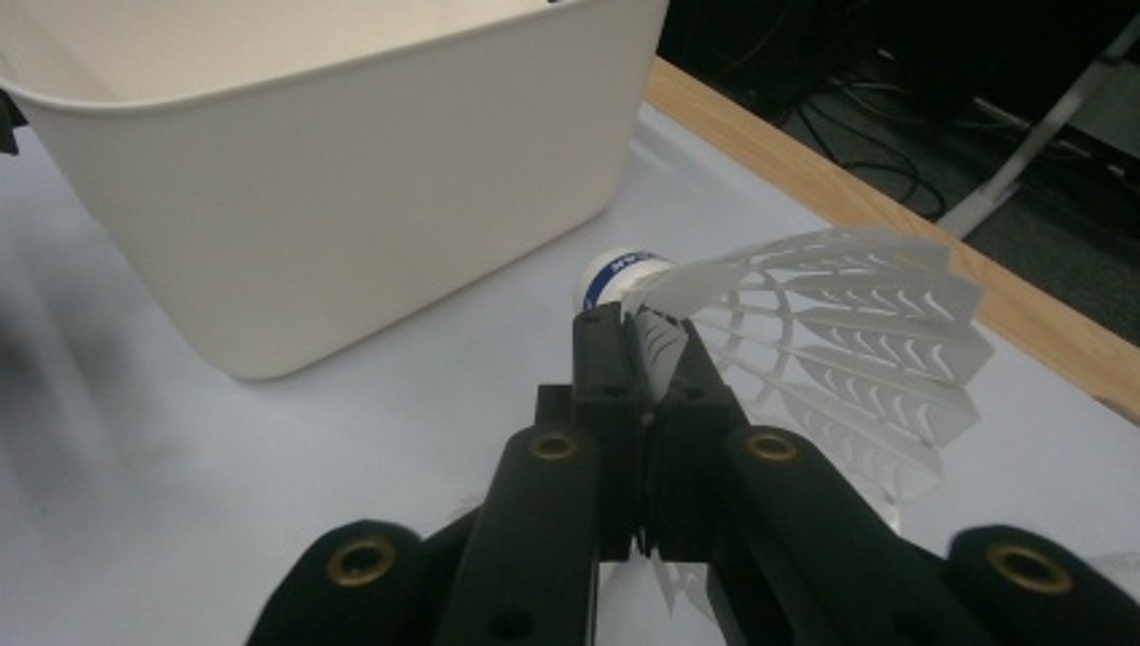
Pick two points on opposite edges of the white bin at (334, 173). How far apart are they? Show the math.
Real span ~ 24.0 cm
Edge pixels: (76, 189), (614, 189)
Span in the image = 614 - 76 = 538 px
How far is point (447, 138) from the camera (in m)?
0.220
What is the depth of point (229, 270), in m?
0.200
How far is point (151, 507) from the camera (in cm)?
22.7
